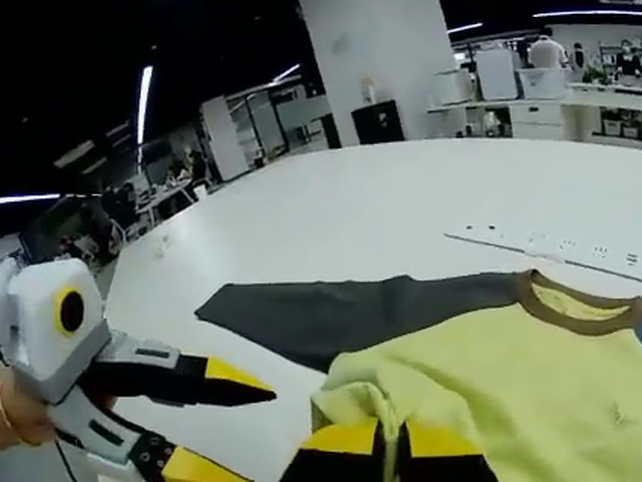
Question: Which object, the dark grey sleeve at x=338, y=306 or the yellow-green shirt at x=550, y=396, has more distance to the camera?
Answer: dark grey sleeve

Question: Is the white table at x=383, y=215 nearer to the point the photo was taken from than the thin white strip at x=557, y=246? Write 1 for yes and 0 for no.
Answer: 0

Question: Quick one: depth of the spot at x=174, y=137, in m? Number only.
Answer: 5.421

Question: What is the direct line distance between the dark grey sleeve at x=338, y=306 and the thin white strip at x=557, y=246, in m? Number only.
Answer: 0.278

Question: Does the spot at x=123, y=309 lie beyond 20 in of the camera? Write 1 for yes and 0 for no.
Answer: 1

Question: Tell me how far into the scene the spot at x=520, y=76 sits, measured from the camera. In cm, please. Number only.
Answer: 164.4

